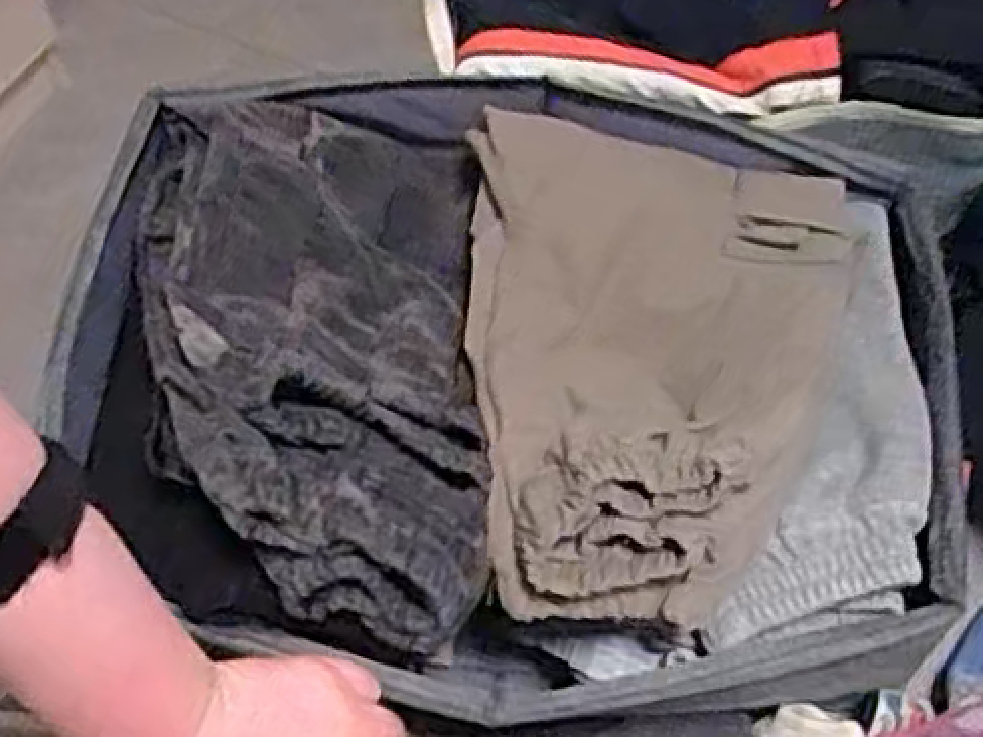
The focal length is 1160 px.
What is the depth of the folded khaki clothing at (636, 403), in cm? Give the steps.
Edge pixels: (660, 148), (660, 628)
Real size: about 24.1 cm
Size in the image = 628 - 148 = 480 px
Depth = focal length * real size / size in the image = 1160 * 24.1 / 480 = 58.2 cm
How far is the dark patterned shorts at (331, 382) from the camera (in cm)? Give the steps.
Edge pixels: (299, 105), (324, 623)
Real size: about 26.2 cm
Size in the image = sqrt((324 - 299)^2 + (623 - 105)^2) = 519 px
Depth = focal length * real size / size in the image = 1160 * 26.2 / 519 = 58.6 cm
